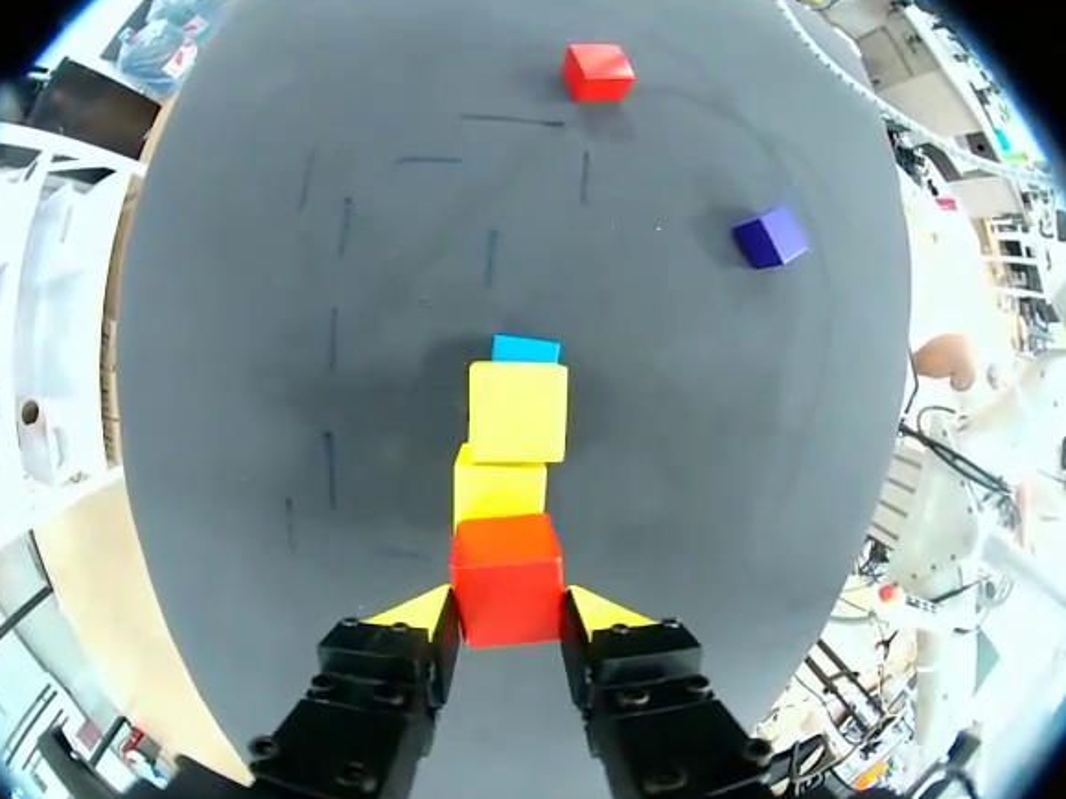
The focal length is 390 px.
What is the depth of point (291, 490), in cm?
21.5
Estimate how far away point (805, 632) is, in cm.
27.5
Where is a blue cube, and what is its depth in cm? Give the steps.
Pixel: (510, 348)
Edge pixels: (492, 347), (560, 347)
Span in pixels = 560 − 492 = 68 px
Real span ≈ 3.5 cm
Depth = focal length × real span ÷ span in pixels = 390 × 3.5 ÷ 68 = 20.1 cm
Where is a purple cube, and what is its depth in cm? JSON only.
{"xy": [772, 242], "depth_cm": 15.9}
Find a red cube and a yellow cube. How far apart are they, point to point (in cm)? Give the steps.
Red cube: pixel (505, 560), depth ≈ 10.1 cm
Yellow cube: pixel (518, 398), depth ≈ 11.8 cm
Difference in the image plane ≈ 4.5 cm
Depth difference = 11.8 − 10.1 = 1.7 cm
Total distance = √(difference in the image plane² + depth difference²) = √(4.5² + 1.7²) = 4.8 cm
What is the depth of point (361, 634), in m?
0.074
